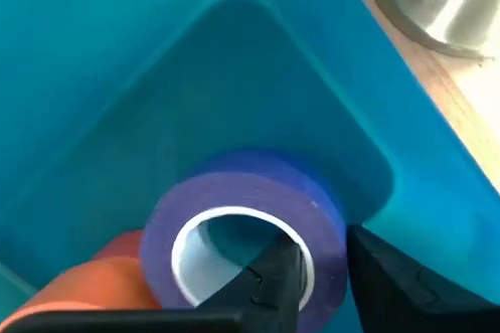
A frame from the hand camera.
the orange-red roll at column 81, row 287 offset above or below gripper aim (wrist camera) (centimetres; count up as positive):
-1.2
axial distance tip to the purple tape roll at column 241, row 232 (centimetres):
2.1
